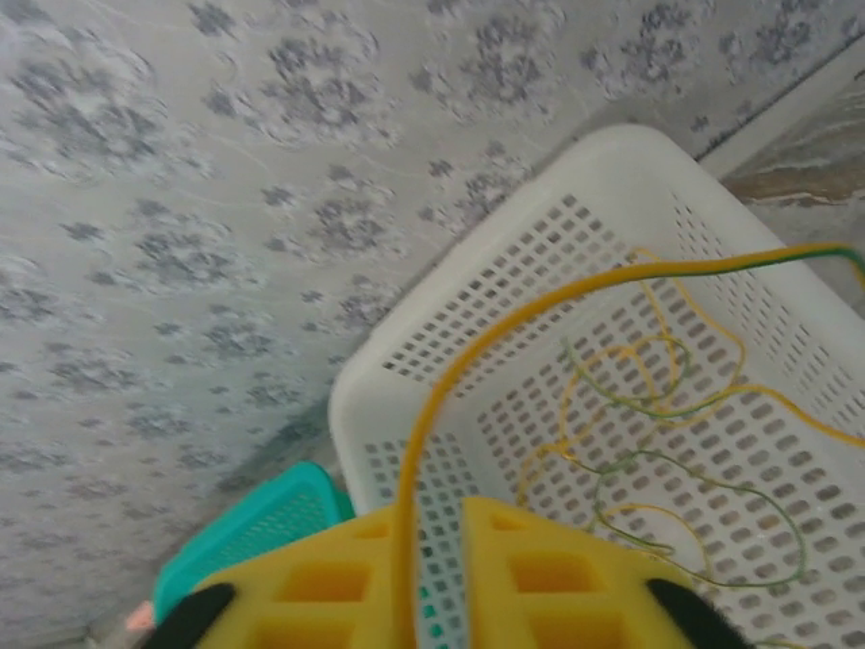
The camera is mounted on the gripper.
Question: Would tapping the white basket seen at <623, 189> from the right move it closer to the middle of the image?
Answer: yes

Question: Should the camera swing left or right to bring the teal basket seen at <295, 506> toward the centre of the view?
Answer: left

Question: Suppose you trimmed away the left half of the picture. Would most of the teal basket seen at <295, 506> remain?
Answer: no

